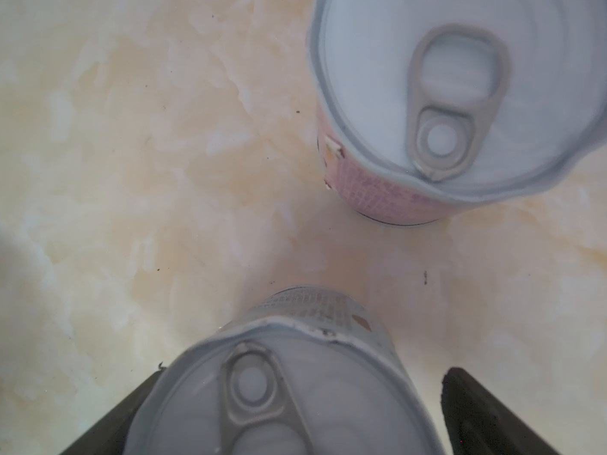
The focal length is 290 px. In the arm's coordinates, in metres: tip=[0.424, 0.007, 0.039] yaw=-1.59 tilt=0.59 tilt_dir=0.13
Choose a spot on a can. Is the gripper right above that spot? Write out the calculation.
Can: pixel (477, 80)
Spot straight below the gripper: (303, 389)
Error right in the image ≈ 0.043 m
Error up in the image ≈ 0.078 m
Image right, in the arm's axes = (cos(yaw), sin(yaw)) = (cos(-1.59), sin(-1.59)) = (-0.019, -1.000)
Image up, in the arm's axes = (-sin(yaw), cos(yaw)) = (1.000, -0.019)
Move = error right × image right + error up × image up = 0.043 × (-0.019, -1.000) + 0.078 × (1.000, -0.019) = (0.077, -0.044) m
Target = tip + move = (0.424, 0.007) + (0.077, -0.044) = (0.501, -0.037) m
Distance to move = √(0.077² + (-0.044)²) = 0.089 m
Lined up (within 0.02 m)? 0.089 ≥ 0.02, so no
